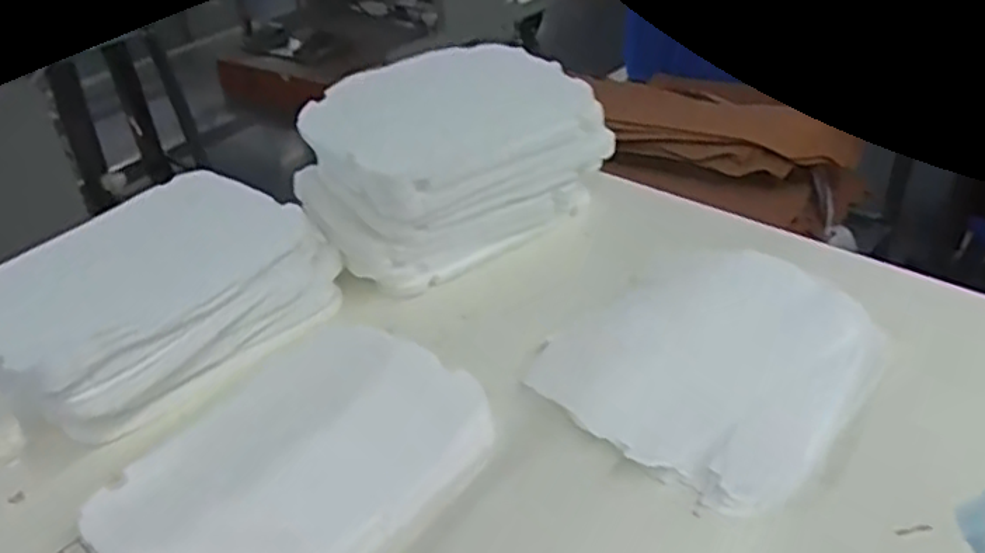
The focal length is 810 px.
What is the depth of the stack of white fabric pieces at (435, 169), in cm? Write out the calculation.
Edges: (312, 219), (587, 84)
Real size ~ 22.6 cm
Apparent size = sqrt((587 - 312)**2 + (219 - 84)**2) = 306 px
Depth = focal length * real size / apparent size = 810 * 22.6 / 306 = 59.8 cm
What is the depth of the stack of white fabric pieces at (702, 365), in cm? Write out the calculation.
Edges: (565, 328), (804, 485)
Real size ~ 17.1 cm
Apparent size = sqrt((804 - 565)**2 + (485 - 328)**2) = 286 px
Depth = focal length * real size / apparent size = 810 * 17.1 / 286 = 48.4 cm
